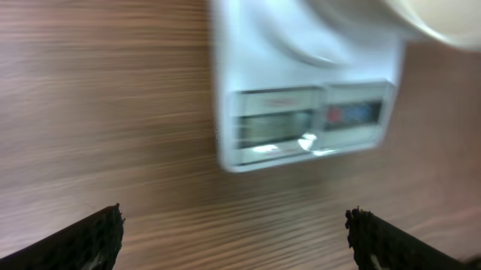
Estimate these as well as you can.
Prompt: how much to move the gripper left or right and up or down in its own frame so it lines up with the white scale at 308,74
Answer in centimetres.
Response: right by 4.8, up by 3.5

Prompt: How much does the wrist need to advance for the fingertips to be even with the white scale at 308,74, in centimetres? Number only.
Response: 10.4

